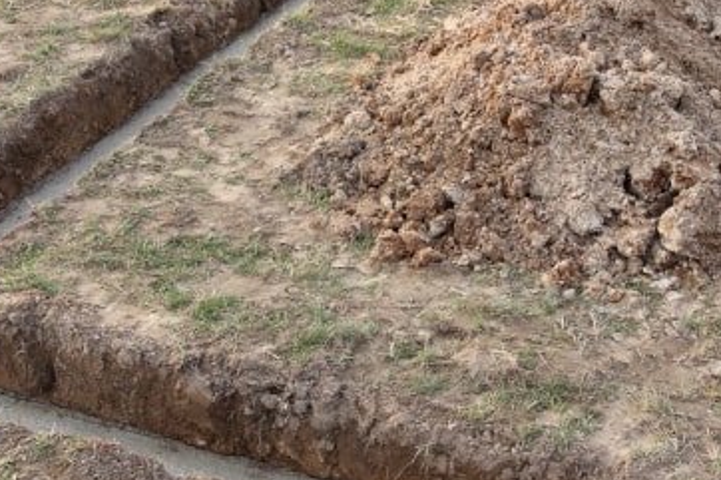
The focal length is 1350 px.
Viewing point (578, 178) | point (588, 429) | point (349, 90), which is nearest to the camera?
point (588, 429)

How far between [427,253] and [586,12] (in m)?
1.61

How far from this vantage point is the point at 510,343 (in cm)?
595

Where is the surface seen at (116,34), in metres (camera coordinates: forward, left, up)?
(8.74, 1.57, 1.32)

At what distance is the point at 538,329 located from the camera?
6.04m

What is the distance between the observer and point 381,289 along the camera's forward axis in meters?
6.37

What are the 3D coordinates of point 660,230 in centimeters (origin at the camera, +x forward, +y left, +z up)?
(635, -142, 5)

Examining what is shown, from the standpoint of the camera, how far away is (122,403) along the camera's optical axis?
6.15 metres

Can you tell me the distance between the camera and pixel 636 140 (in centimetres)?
659

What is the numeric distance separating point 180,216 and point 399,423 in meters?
1.99

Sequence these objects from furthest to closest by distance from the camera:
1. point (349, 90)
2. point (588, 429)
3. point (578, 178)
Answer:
point (349, 90)
point (578, 178)
point (588, 429)

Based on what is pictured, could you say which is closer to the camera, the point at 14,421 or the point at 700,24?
the point at 14,421

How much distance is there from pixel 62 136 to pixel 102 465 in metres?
3.01

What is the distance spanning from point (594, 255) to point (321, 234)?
54.2 inches

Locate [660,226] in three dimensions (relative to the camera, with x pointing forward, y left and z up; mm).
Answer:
(6349, -1418, 66)

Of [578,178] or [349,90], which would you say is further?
[349,90]

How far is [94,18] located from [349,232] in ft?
10.3

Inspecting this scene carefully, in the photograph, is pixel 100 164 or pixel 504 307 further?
pixel 100 164

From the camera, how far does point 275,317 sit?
6.21 metres

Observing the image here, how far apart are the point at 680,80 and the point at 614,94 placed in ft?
1.36

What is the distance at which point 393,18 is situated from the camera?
881cm

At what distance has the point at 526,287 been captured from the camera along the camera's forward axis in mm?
6303

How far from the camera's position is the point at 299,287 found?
6.41 meters
